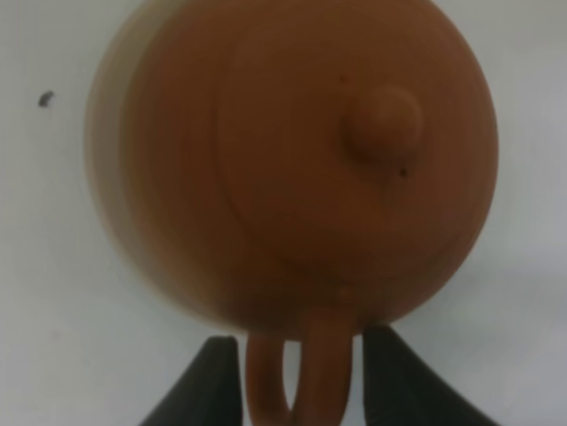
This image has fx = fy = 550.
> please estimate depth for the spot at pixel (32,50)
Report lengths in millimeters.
146 millimeters
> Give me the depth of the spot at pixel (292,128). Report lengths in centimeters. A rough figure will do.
11 centimeters
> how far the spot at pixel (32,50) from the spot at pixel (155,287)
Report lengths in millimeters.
71 millimeters
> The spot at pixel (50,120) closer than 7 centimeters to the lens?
no
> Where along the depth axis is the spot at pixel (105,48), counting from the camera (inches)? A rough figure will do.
6 inches
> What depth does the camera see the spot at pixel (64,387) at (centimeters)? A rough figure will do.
15 centimeters
